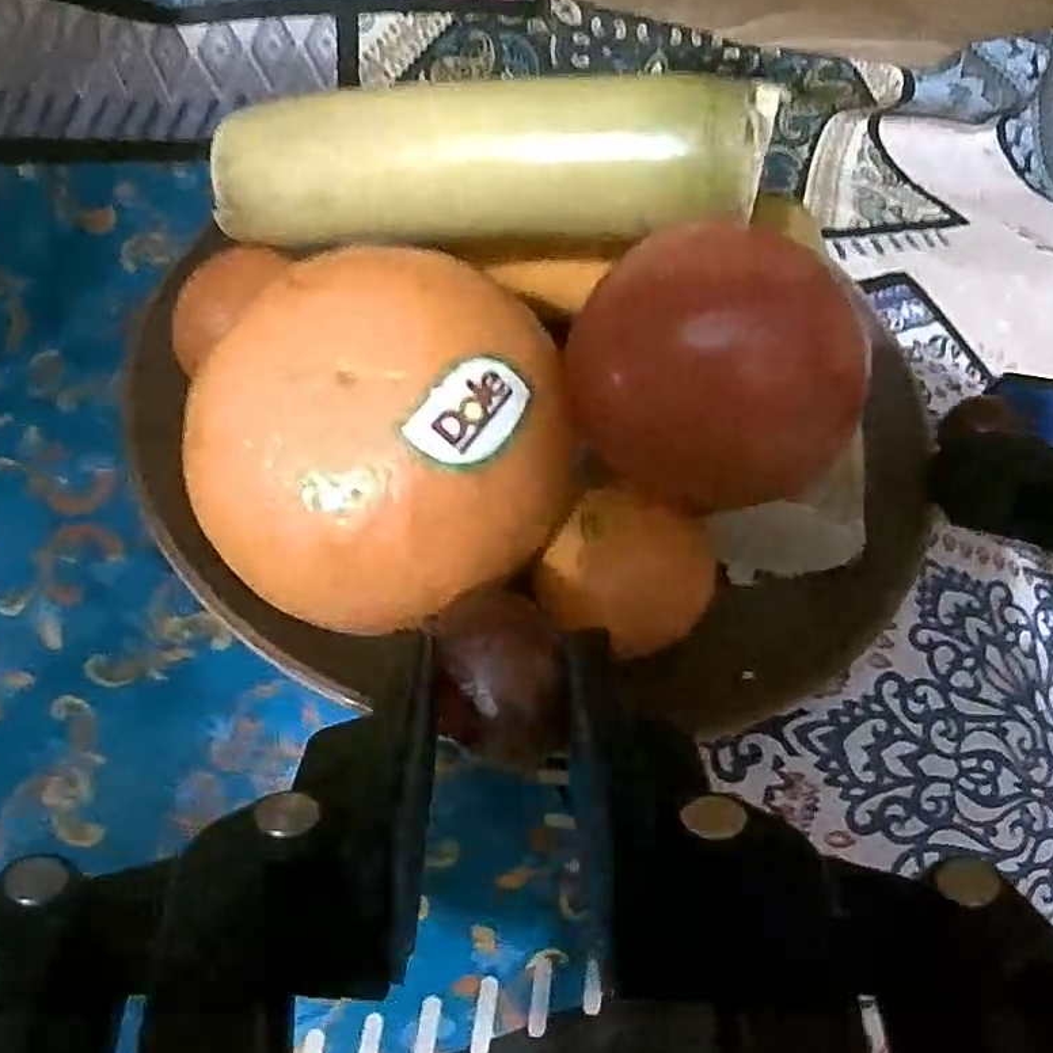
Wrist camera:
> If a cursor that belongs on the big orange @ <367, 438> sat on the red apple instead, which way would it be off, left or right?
Right
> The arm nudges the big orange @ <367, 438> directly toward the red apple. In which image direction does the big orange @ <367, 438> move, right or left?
Right
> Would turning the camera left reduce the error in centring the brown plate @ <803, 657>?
No
